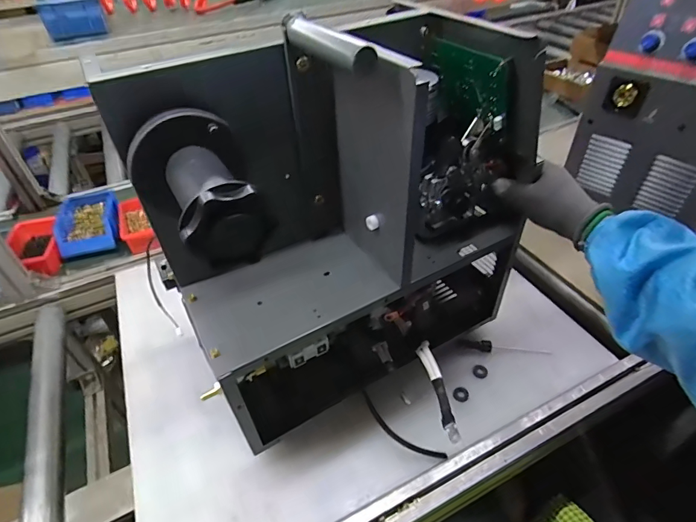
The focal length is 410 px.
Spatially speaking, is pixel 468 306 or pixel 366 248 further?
pixel 468 306

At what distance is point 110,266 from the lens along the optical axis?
868mm

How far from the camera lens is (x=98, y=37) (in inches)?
26.28

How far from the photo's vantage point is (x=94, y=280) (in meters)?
0.857

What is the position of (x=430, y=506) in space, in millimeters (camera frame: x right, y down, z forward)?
(100, 296, 499)

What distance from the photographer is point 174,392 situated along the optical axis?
619 mm

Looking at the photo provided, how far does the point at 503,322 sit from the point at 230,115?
0.502 metres

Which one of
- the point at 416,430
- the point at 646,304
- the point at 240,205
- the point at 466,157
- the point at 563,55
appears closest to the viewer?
the point at 240,205

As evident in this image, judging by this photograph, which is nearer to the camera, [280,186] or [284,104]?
[284,104]

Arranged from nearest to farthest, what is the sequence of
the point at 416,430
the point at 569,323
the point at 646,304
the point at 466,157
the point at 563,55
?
the point at 646,304, the point at 466,157, the point at 416,430, the point at 569,323, the point at 563,55

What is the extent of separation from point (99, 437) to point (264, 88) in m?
0.853

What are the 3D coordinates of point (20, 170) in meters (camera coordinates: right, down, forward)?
(-0.763, -0.212, 0.964)

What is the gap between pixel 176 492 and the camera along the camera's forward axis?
0.523 meters

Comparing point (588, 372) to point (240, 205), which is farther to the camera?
point (588, 372)

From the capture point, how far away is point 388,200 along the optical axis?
1.412 ft

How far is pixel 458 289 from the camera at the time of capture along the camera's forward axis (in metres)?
0.704

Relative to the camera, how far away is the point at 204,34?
0.693 meters

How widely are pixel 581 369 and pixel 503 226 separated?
26.5cm

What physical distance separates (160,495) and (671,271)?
621 mm

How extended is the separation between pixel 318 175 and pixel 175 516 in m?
0.450

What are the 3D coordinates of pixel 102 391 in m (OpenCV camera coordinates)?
(-0.581, 0.309, 0.978)

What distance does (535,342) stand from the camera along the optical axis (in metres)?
0.651

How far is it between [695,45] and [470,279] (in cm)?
48.4
